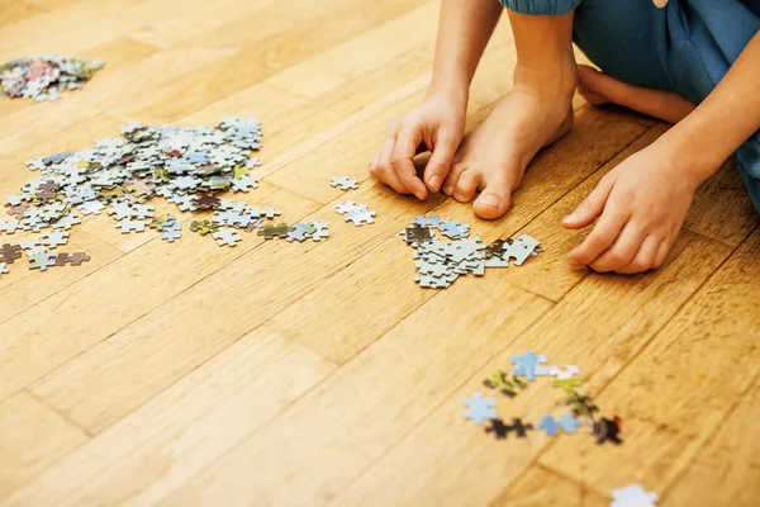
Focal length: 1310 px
Measured from the camera, the puzzle piece at column 504, row 383 is 91.9 centimetres away.
Point column 571, row 157 is at a depth of 117.2 centimetres.
In camera coordinates, point column 614, row 117 has a depth of 123.9 centimetres.
Seen from the camera, point column 563, row 133 lies at a depth of 119.7 centimetres.
